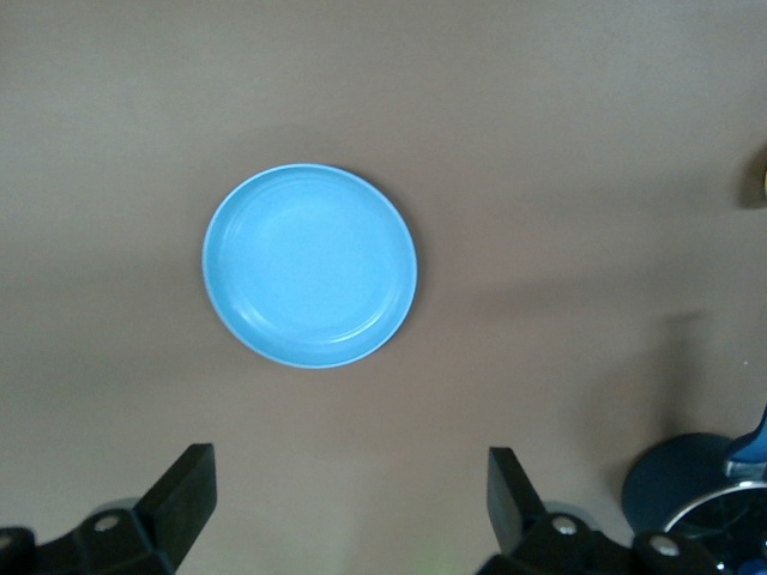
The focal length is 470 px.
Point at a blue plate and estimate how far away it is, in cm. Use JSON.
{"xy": [309, 270], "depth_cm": 44.7}
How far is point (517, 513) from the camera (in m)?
0.115
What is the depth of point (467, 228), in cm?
43.7
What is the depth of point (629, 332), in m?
0.470
